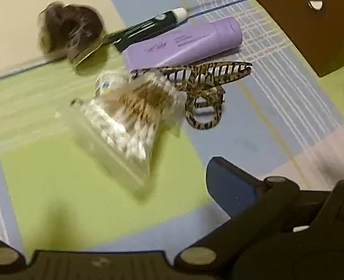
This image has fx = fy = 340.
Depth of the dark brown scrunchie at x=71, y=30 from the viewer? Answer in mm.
Approximately 275 mm.
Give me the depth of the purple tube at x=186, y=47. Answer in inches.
11.5 in.
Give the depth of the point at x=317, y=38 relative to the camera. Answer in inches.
Roughly 11.5 in from the viewpoint.
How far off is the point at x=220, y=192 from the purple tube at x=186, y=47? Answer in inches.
About 7.5 in.
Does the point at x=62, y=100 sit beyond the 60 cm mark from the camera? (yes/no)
No
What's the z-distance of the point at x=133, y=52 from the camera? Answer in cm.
Looks like 30.0 cm.
